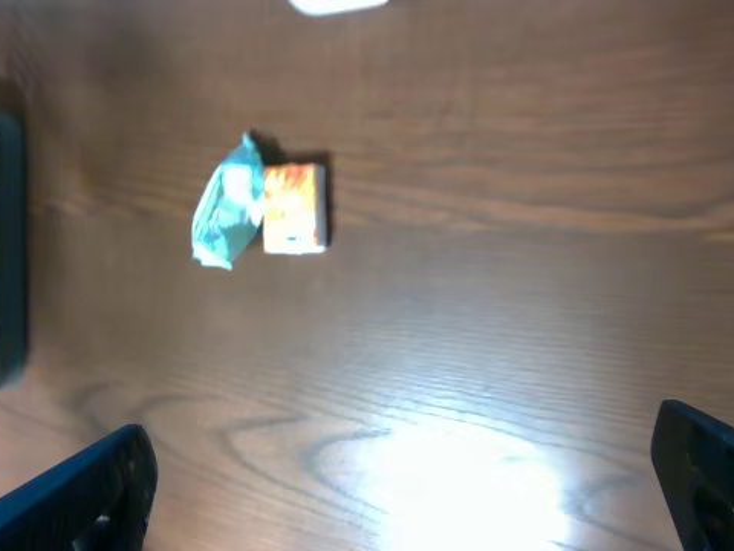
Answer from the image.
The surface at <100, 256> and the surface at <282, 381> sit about 25.4 centimeters from each other.
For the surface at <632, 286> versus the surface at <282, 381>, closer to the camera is the surface at <632, 286>.
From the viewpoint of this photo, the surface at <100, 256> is 55.1 centimeters away.
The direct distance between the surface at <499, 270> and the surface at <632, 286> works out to 9.8 centimeters.
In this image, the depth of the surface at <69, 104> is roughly 55.4 centimeters.
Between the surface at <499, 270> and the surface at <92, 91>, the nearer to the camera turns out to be the surface at <499, 270>.
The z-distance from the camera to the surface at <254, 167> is 43.0 centimeters.
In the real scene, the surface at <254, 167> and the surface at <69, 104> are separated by 27.8 centimeters, point to point.
